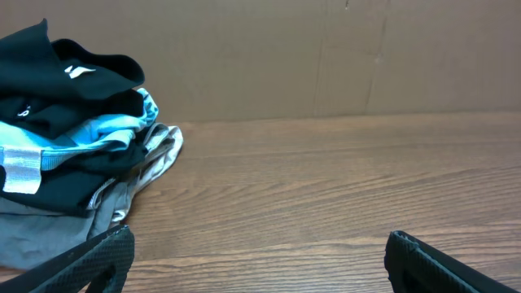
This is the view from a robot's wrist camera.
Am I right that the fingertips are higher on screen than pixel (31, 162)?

No

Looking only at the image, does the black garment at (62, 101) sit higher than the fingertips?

Yes

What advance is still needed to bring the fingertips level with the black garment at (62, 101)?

18.0 cm

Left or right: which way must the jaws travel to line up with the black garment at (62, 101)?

Left

